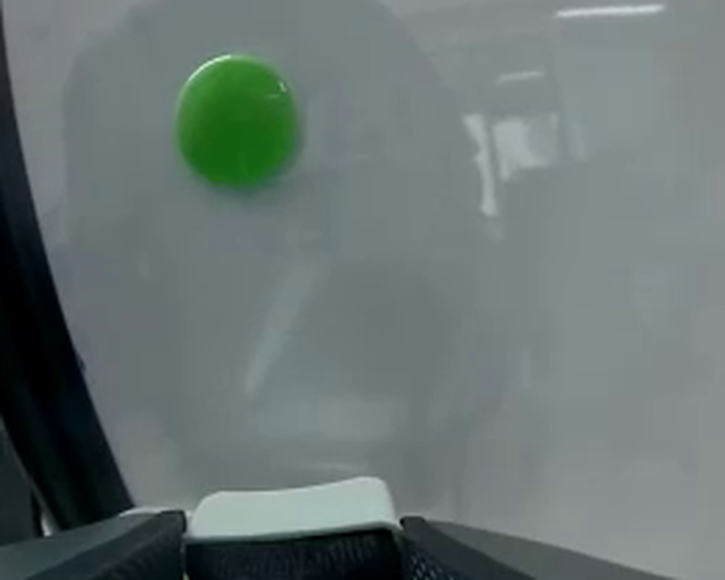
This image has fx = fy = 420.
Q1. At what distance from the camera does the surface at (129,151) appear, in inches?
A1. 4.4 in.

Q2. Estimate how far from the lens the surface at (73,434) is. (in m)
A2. 0.132 m.

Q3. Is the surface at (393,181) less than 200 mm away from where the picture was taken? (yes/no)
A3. Yes.

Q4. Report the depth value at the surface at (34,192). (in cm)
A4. 11.6 cm.

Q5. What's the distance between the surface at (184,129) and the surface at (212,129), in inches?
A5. 0.4 in.

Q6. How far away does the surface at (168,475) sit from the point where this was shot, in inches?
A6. 5.4 in.

